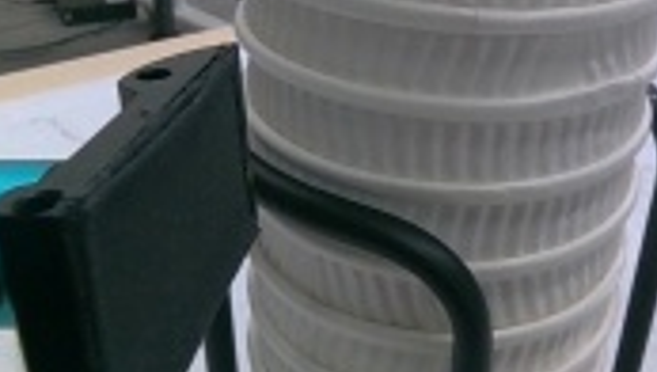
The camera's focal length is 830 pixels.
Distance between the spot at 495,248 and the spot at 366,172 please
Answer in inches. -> 1.0 in
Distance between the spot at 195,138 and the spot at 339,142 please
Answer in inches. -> 1.5 in
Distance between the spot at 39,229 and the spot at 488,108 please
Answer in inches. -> 2.6 in
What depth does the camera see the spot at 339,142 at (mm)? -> 130 mm
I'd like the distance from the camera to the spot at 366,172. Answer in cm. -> 12.9 cm
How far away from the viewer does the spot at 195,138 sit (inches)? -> 3.7 in
